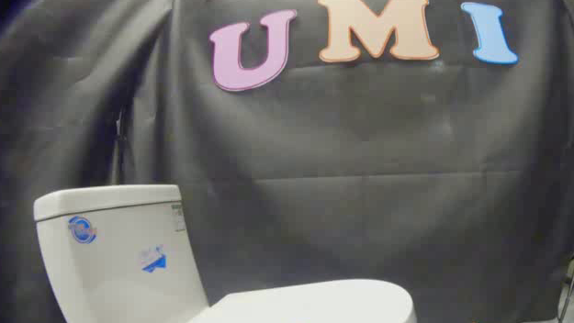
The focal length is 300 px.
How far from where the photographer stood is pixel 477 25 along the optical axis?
0.81 metres

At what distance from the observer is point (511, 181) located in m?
0.70

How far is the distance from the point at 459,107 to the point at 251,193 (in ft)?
2.32

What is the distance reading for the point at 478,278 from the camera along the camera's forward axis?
706mm

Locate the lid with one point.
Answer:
(310,322)

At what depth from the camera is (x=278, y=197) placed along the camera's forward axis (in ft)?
2.97

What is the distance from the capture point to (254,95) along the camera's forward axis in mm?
986

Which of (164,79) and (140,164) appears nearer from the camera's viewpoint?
(140,164)

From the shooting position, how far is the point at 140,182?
0.90 m

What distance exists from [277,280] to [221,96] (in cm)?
71.0

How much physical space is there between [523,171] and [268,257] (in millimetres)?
845

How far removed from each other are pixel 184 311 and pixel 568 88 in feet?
4.58

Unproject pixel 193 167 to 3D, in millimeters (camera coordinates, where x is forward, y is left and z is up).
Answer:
(987, 318, -9)

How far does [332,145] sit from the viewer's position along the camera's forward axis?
0.90 metres

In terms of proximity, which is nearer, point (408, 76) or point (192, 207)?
point (408, 76)

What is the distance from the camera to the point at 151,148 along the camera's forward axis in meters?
0.95

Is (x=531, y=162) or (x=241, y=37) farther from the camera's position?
(x=241, y=37)

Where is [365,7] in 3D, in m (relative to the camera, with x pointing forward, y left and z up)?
(0.923, -0.212, 0.639)
